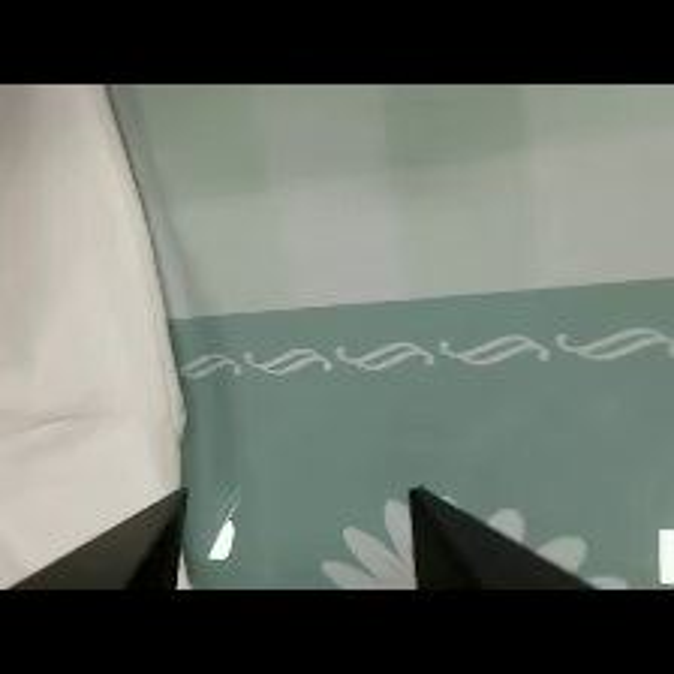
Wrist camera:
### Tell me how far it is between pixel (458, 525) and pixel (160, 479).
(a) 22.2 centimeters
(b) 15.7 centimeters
b

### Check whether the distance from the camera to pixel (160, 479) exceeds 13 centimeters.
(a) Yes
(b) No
a

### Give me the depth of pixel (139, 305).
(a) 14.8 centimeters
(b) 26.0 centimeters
b

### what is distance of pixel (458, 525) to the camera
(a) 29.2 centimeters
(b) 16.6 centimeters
b

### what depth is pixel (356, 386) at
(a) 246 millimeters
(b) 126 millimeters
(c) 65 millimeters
a

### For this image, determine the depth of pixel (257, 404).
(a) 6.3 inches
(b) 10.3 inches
b

